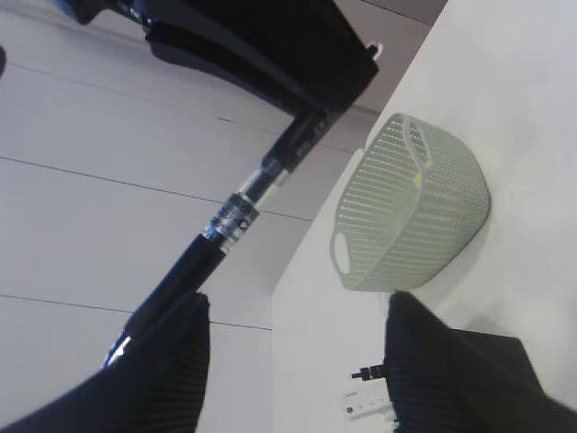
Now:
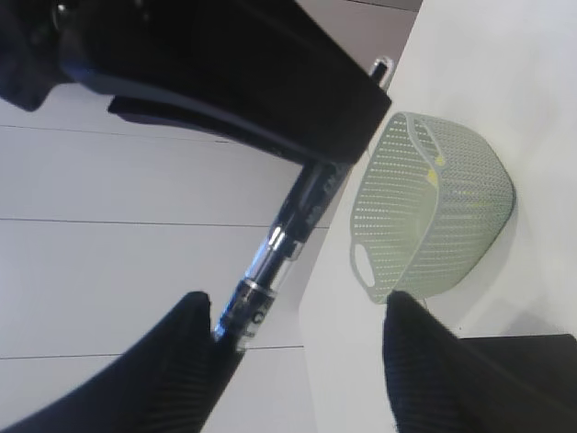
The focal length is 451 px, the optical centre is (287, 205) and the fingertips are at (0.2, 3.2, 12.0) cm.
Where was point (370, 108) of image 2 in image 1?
[361, 73]
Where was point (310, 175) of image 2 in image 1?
[302, 122]
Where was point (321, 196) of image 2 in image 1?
[311, 135]
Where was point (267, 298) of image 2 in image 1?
[253, 210]
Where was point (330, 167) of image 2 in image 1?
[322, 114]
